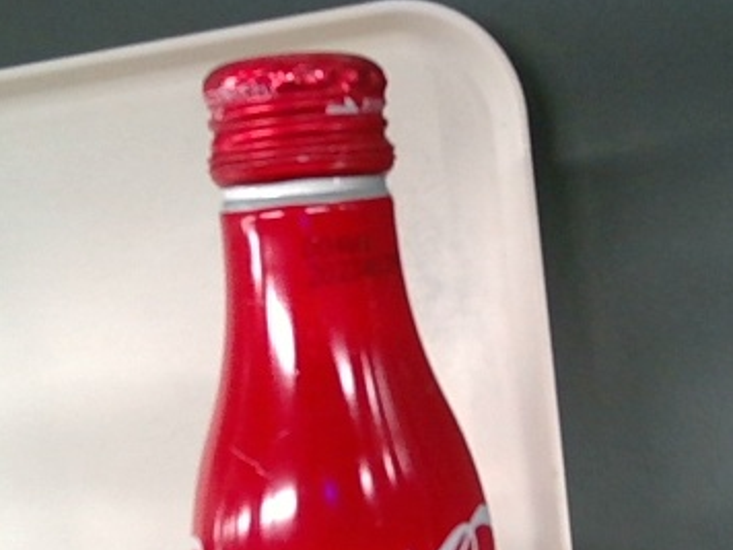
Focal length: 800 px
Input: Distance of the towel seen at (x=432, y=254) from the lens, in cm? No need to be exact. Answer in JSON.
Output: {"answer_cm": null}
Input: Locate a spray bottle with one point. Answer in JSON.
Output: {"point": null}
Input: Where in the image do you see a bottle, and how far from the camera (in cm)? Answer in JSON.
Output: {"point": [334, 503], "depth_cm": 11}
